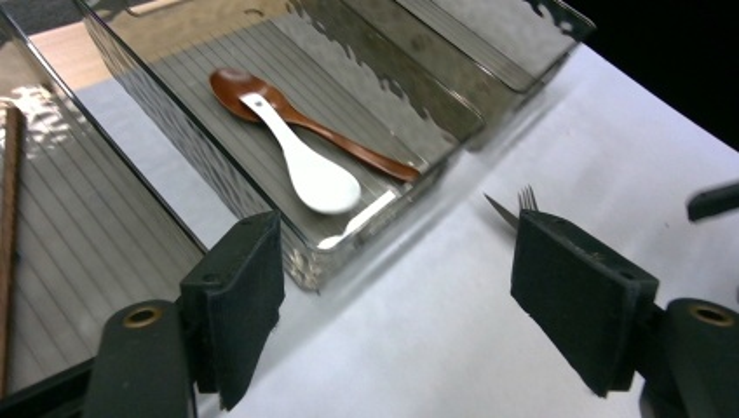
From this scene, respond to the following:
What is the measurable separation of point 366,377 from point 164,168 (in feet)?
0.661

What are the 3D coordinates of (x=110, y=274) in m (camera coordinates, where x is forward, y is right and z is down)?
(0.229, -0.157, 0.040)

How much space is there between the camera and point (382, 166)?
0.301 m

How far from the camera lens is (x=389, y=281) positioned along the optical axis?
26.7 cm

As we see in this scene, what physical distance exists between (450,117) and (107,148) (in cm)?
24.9

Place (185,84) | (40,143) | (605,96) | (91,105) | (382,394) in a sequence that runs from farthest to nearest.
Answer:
(605,96) > (185,84) > (91,105) > (40,143) > (382,394)

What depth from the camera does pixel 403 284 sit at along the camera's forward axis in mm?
267

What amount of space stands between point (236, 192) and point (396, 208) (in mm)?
99

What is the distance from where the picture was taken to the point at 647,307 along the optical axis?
66 mm

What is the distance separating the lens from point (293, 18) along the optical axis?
37.3 centimetres

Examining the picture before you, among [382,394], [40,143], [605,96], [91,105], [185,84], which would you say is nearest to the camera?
[382,394]

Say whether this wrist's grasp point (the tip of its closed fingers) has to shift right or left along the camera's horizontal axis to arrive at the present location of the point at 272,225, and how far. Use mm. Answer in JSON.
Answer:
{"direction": "left", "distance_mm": 34}

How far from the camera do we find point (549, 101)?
402 mm

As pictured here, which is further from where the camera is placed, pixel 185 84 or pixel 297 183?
pixel 185 84

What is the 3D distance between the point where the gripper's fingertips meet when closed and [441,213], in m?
0.198

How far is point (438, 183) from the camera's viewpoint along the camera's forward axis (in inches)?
12.43

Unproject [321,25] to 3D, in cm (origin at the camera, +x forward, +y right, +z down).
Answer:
(32.7, -4.0, -16.0)

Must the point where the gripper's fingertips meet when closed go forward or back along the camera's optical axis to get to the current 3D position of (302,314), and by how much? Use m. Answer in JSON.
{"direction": "forward", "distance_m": 0.131}

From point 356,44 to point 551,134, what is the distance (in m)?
0.215

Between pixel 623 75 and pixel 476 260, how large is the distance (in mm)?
347

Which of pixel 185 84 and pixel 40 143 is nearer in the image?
pixel 40 143

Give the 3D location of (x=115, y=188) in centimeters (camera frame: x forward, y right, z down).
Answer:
(25.6, -17.2, -1.3)

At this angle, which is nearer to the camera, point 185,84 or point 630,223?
point 185,84

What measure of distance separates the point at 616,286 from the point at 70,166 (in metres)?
0.316

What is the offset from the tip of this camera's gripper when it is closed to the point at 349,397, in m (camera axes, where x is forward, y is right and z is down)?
(0.113, -0.022, 0.107)

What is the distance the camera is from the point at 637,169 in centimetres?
37.9

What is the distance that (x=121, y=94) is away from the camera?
11.57 inches
